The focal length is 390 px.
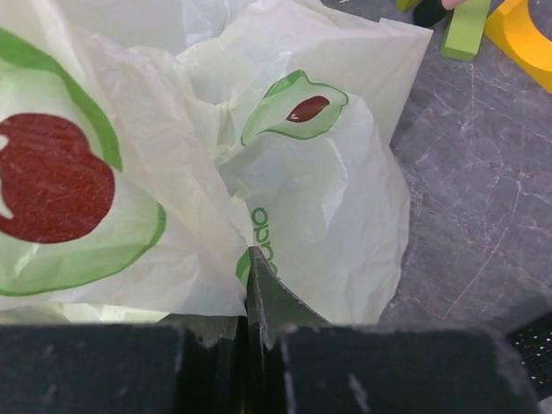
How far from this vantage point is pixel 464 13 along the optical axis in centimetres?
30.4

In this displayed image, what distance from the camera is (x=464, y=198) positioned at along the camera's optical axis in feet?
0.976

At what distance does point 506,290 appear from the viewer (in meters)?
0.289

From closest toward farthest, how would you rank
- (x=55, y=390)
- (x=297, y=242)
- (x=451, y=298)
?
(x=55, y=390) → (x=297, y=242) → (x=451, y=298)

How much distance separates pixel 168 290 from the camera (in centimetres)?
8.7

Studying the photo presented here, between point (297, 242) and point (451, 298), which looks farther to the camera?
point (451, 298)

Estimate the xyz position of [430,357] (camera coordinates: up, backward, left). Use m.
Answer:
(-0.012, -0.033, -0.013)

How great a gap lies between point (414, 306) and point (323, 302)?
0.113 m

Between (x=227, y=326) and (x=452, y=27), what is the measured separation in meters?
0.310

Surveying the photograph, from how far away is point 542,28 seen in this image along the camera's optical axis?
0.317 metres

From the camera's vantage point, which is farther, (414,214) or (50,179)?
(414,214)

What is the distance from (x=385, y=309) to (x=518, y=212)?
0.122m

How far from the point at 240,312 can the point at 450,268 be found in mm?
245

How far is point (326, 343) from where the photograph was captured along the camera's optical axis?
0.033 m

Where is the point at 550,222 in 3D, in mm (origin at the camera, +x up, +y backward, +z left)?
(-11, -296, -200)

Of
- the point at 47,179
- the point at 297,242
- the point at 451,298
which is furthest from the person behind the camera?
the point at 451,298

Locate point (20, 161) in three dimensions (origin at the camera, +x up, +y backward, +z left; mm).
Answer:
(8, -64, 44)

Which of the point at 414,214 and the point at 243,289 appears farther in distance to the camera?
the point at 414,214

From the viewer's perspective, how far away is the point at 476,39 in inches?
11.86

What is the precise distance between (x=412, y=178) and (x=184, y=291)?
24.6 cm

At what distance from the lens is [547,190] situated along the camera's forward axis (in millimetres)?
300

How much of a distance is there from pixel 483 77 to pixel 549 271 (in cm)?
15.3

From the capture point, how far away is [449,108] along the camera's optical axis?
30.7 cm
